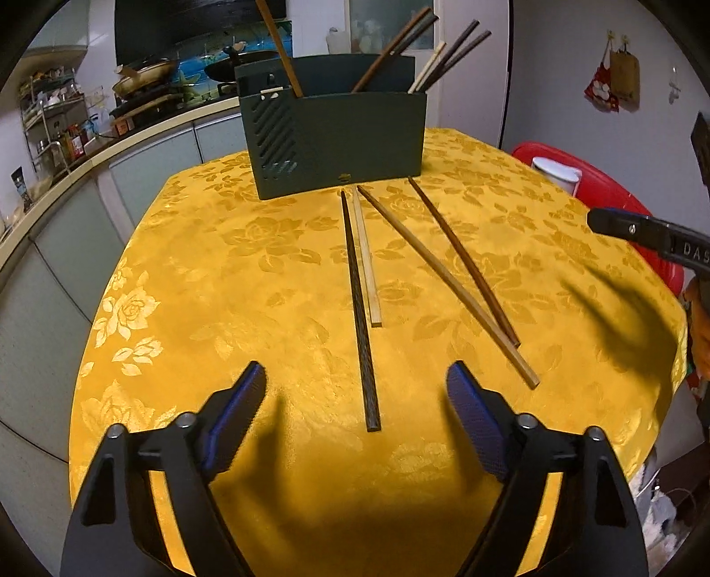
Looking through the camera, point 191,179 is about 39.0 cm away.
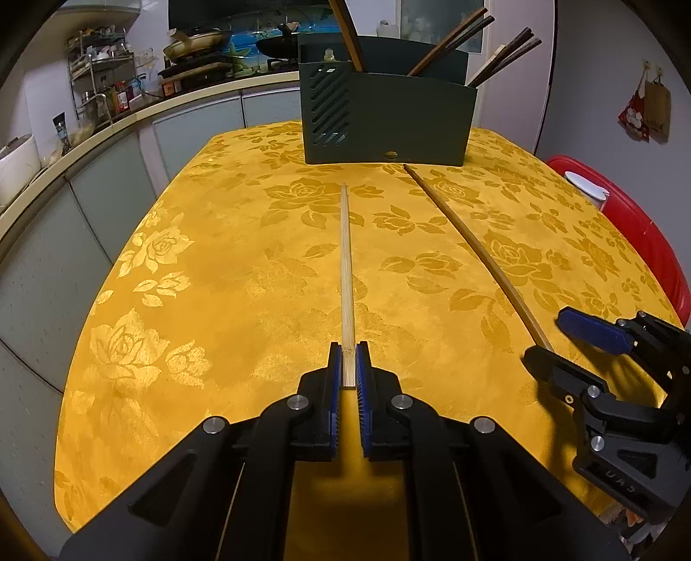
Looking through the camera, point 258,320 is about 14.6 cm away.
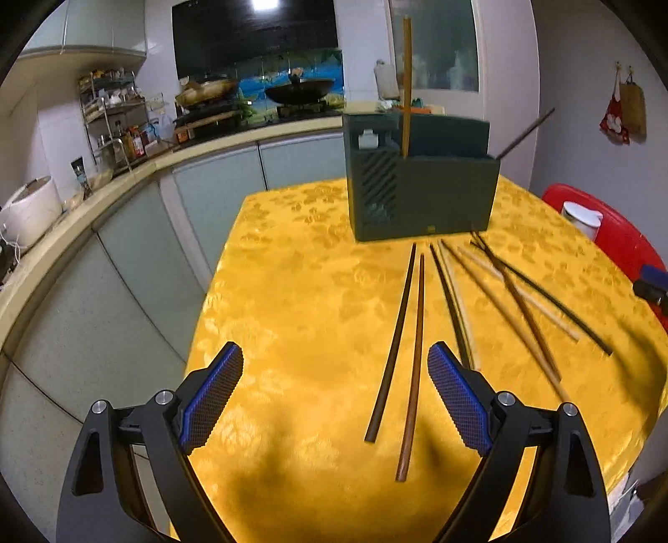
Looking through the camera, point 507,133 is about 66.2 cm away.
